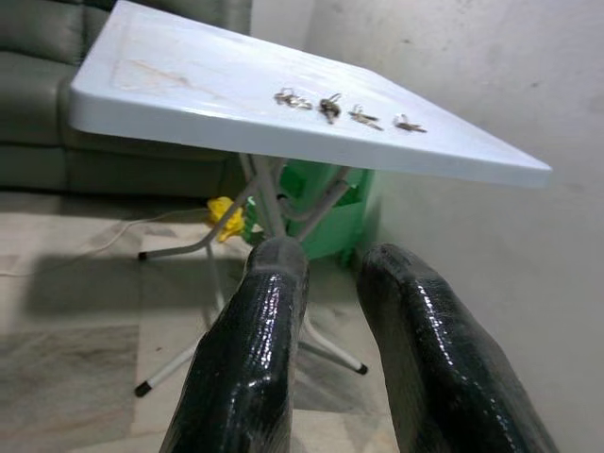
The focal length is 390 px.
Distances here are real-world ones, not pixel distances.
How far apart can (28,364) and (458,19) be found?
143.2cm

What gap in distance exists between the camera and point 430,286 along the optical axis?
0.238ft

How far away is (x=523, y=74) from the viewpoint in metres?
0.918

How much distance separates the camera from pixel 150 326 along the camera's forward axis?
1030 millimetres

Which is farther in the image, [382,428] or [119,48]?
[382,428]

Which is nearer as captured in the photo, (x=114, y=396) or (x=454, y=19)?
(x=114, y=396)

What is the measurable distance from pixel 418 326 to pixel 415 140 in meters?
0.570

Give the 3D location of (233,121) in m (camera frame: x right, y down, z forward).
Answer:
(-0.084, -0.124, 0.444)

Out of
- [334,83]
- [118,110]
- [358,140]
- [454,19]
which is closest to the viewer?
[118,110]

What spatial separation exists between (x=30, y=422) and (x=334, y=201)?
0.785 meters

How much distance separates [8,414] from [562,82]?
4.517 ft

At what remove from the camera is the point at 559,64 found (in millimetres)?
850

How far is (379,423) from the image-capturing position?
99.2 cm

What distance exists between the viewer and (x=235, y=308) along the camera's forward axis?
6.7cm

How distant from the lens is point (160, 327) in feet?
3.398

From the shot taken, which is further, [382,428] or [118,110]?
[382,428]

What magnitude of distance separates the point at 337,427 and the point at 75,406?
59.8cm

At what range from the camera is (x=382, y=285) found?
83mm

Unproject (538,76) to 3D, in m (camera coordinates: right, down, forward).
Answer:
(0.539, -0.352, 0.886)

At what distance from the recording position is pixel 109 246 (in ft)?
4.041

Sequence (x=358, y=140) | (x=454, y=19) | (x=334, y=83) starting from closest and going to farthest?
(x=358, y=140), (x=334, y=83), (x=454, y=19)

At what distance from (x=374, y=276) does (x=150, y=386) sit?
37.14 inches

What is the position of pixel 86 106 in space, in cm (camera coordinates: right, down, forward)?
(-22.5, -12.5, 38.9)
